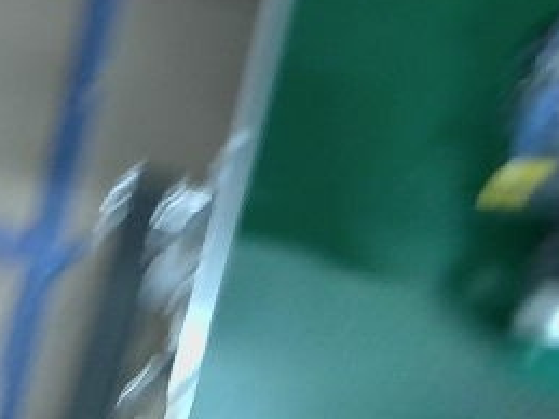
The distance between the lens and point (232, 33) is 11.5 inches.
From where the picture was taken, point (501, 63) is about 8.8 inches away.
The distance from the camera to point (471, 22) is 8.8 inches.
